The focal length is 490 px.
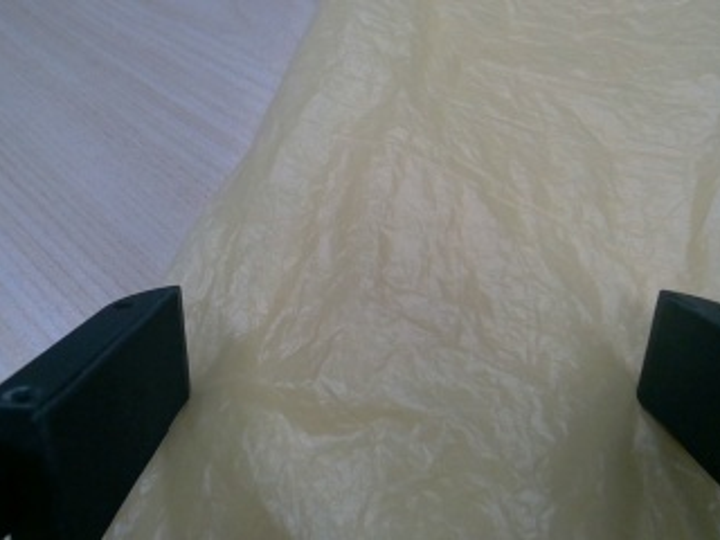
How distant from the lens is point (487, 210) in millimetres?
119

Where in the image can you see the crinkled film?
(473, 259)

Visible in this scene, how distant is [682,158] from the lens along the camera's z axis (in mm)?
126

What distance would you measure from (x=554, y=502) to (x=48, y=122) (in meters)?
0.15

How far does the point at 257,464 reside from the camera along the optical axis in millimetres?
93

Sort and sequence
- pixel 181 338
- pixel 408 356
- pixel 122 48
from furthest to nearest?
1. pixel 122 48
2. pixel 408 356
3. pixel 181 338

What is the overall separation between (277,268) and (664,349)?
76 millimetres

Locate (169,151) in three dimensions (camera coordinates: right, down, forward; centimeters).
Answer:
(-4.9, -3.0, 12.6)

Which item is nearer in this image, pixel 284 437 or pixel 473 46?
pixel 284 437

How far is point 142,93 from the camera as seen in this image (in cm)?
13.6

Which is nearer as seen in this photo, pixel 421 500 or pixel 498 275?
pixel 421 500

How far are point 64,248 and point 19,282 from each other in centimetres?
1.2

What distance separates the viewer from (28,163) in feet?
0.41

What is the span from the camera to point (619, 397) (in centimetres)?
9.9

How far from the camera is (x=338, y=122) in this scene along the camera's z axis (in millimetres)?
130

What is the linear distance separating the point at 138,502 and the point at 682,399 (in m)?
0.10

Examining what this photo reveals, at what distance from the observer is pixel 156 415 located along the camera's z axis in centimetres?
7.4

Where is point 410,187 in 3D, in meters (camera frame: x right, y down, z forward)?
(0.013, -0.020, 0.122)
